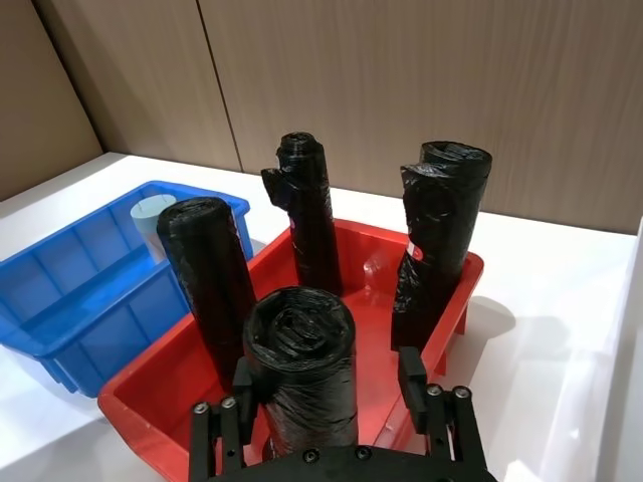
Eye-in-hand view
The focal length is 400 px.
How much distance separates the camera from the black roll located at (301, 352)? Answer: 15.4 centimeters
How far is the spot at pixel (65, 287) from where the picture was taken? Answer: 44.4 centimeters
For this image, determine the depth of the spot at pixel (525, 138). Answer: 41.6 centimeters
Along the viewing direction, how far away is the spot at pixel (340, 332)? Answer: 15.6 centimeters
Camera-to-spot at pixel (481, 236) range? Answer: 45.0 centimeters
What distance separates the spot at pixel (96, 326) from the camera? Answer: 31.4 centimeters
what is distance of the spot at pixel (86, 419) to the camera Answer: 31.5 centimeters
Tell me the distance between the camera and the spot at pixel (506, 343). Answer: 32.7 centimeters
